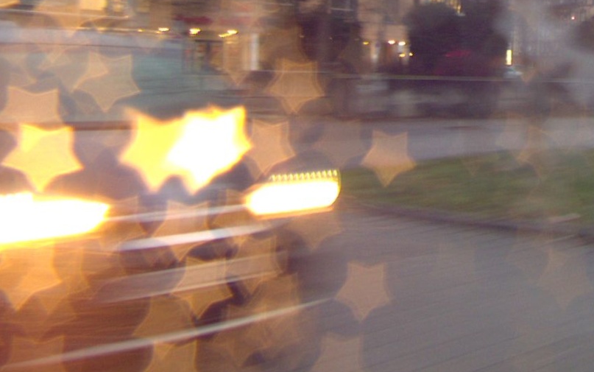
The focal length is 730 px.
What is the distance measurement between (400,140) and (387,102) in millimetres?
3652

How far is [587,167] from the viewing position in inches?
351

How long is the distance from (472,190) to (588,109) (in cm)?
1306

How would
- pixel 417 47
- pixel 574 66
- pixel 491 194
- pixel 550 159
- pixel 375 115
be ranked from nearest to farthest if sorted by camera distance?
pixel 491 194
pixel 550 159
pixel 375 115
pixel 417 47
pixel 574 66

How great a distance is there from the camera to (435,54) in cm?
2524

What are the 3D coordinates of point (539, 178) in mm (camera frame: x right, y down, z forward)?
(2476, -52, 7257)

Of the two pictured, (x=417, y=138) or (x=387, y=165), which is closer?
(x=387, y=165)

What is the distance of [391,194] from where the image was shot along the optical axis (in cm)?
706

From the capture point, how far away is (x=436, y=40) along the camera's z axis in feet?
82.8

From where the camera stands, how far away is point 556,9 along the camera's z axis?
2325 centimetres

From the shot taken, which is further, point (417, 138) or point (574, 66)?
point (574, 66)

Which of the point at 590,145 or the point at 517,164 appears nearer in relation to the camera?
the point at 517,164

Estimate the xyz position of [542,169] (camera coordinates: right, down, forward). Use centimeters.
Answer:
(281, -16, 809)

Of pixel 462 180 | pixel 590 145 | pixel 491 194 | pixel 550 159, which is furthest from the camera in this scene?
pixel 590 145

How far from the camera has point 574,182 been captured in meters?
7.41

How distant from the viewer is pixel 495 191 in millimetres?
6908

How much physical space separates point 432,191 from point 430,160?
1835 mm

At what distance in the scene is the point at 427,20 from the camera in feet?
83.1

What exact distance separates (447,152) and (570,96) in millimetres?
9893

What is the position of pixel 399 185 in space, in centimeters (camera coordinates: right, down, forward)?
(105, 0, 736)

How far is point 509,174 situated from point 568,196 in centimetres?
92

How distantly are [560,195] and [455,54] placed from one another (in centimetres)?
1664

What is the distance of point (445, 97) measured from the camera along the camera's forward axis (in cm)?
1579
